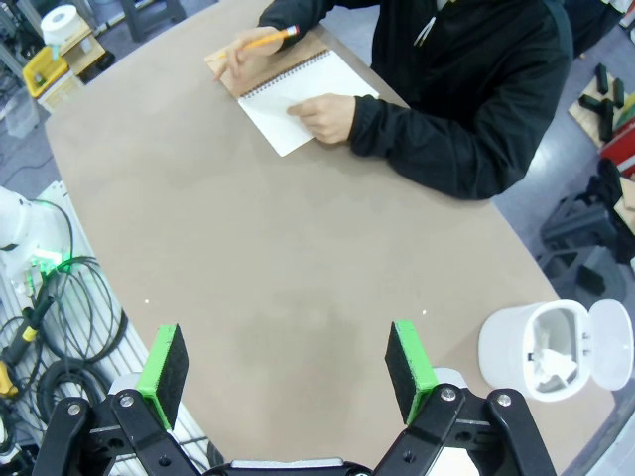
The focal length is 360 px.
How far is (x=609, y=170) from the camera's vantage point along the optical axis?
1064mm

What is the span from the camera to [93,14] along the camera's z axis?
1.66 m

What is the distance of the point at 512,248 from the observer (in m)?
0.55

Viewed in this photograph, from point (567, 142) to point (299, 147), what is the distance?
181.4 centimetres

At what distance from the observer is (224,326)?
512mm

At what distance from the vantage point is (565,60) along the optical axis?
40.9 centimetres

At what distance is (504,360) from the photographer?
428mm

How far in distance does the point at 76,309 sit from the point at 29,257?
6.11 inches

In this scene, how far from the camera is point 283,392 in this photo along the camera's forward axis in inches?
19.43

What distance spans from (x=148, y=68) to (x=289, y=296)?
0.53 meters

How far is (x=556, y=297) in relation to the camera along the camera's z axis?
0.53 meters

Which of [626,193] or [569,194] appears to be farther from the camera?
[569,194]

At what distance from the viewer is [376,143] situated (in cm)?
52.6

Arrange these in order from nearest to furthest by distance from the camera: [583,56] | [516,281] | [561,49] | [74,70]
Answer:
1. [561,49]
2. [516,281]
3. [74,70]
4. [583,56]

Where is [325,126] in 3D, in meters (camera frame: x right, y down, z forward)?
(0.012, -0.179, 0.517)

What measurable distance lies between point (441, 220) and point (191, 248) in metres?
0.39

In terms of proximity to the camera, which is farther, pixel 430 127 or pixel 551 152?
pixel 551 152

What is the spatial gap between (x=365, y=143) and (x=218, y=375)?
411mm

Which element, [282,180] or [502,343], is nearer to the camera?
[502,343]

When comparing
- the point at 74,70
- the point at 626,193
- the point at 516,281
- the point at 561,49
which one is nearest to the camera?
the point at 561,49

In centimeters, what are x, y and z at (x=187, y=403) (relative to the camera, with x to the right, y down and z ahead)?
(-19.7, 23.6, 48.5)

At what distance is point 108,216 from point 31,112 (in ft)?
5.95

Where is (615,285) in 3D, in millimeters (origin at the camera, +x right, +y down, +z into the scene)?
(1133, 147, 1033)
